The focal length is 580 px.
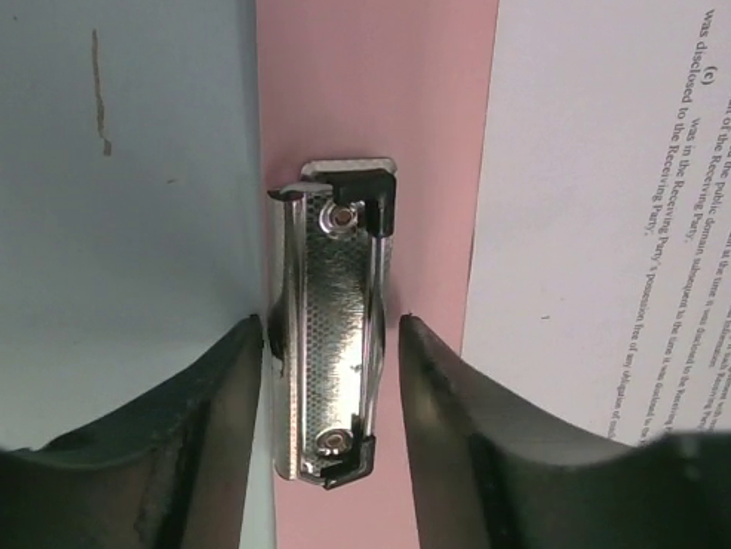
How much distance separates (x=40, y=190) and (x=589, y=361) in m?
0.16

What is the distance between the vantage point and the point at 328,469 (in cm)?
16.1

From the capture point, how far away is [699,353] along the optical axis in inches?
7.23

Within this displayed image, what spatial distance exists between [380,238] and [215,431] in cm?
6.1

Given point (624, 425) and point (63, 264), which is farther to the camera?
point (624, 425)

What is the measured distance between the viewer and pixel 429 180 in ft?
0.45

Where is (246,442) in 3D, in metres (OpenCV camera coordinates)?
(-0.025, 0.035, 0.118)

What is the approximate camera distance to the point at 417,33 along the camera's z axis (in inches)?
4.75

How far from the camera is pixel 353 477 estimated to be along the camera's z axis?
0.538 feet

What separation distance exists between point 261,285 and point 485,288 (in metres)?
0.06

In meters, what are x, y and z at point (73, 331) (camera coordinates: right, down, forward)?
(-0.073, 0.014, 0.140)

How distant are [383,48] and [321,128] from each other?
21 mm

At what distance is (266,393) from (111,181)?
0.07 meters

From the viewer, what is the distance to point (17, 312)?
0.440ft

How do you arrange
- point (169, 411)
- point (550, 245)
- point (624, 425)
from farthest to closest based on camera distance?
point (624, 425) > point (550, 245) > point (169, 411)

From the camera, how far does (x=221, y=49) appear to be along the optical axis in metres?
0.12

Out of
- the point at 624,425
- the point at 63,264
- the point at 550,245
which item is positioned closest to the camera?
the point at 63,264

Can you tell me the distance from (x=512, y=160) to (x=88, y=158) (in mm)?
97

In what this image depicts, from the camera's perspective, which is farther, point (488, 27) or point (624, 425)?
point (624, 425)

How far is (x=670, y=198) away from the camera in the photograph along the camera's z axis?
154 mm

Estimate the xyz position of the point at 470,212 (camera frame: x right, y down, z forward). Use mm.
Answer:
(26, -15, 145)

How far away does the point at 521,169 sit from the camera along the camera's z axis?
141mm

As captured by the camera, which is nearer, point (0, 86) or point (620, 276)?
point (0, 86)
